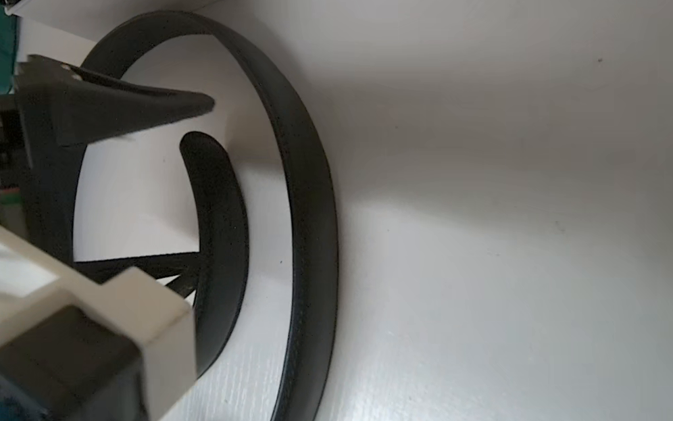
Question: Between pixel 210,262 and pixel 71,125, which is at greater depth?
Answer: pixel 210,262

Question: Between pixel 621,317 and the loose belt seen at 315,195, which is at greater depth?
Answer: loose belt seen at 315,195

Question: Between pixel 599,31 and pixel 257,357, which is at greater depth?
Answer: pixel 257,357

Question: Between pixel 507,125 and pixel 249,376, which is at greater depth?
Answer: pixel 249,376

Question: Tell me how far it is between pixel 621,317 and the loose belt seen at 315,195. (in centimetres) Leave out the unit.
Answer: 11.4

